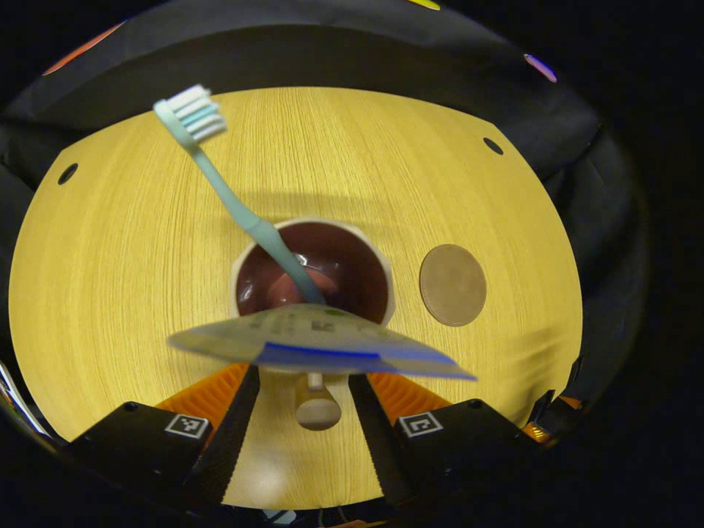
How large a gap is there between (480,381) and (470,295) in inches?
5.57

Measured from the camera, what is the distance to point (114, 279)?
0.173m

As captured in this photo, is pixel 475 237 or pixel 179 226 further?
pixel 475 237

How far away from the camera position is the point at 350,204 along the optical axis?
0.928ft

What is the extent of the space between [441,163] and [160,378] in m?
0.535

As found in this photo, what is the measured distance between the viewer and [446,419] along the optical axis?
6.7 cm

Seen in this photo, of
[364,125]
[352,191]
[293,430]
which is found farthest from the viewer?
[364,125]

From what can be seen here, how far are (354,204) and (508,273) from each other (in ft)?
0.899

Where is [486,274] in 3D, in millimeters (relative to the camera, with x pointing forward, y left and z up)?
(305, -200, -16)

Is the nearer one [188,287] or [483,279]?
[188,287]

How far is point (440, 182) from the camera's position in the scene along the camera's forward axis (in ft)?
1.110

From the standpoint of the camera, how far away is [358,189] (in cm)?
29.4

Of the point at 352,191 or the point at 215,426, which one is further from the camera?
the point at 352,191

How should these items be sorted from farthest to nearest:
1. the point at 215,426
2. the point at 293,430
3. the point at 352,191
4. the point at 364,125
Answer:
the point at 364,125, the point at 352,191, the point at 293,430, the point at 215,426

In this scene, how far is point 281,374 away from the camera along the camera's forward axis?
0.647ft

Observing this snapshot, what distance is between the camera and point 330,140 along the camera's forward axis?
12.55 inches

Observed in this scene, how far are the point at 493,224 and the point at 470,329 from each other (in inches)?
7.95

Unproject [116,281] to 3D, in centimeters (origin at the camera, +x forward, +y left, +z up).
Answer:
(17.4, 27.8, -2.2)

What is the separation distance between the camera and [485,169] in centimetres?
39.6

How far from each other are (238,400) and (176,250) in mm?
212

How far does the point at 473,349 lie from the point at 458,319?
5.6cm

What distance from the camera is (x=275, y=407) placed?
18.6 centimetres

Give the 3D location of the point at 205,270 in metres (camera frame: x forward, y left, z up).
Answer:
(0.212, 0.152, -0.007)
